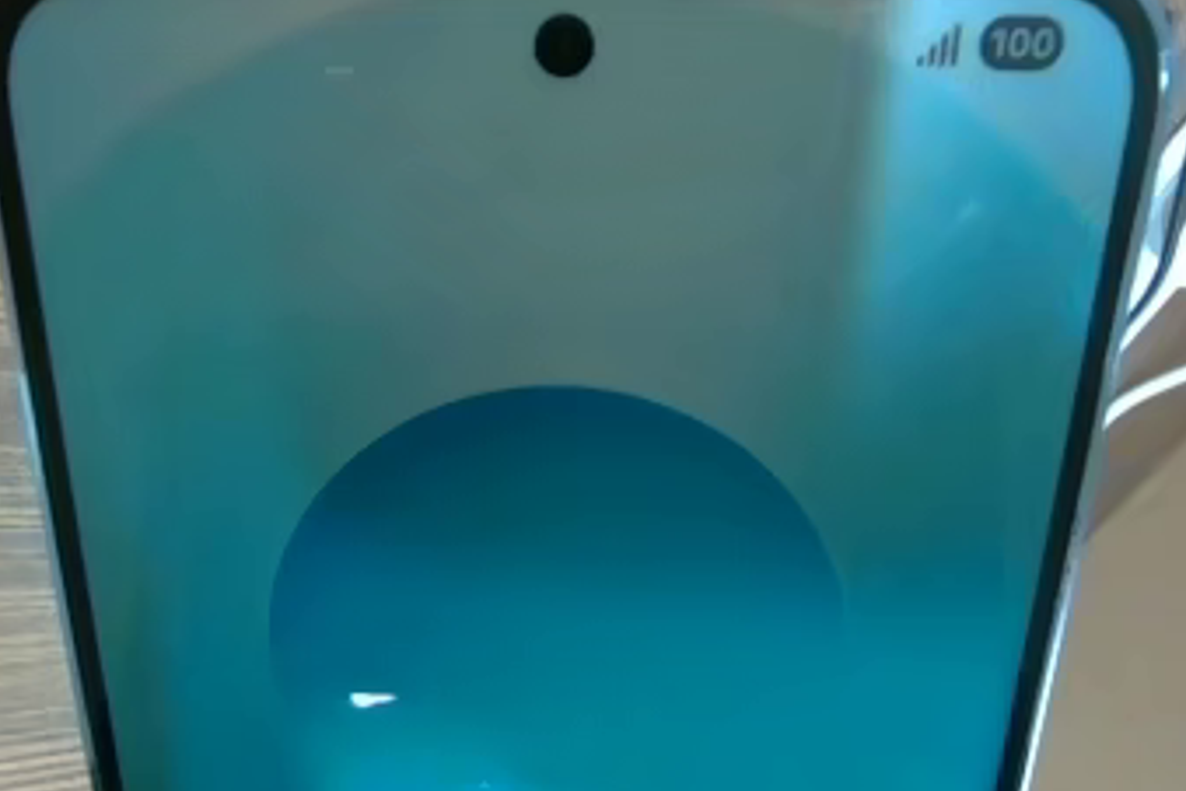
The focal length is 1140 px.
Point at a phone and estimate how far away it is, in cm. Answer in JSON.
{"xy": [568, 257], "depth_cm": 6.9}
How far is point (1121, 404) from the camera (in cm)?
58.4
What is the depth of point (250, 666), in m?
0.080
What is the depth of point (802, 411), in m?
0.072
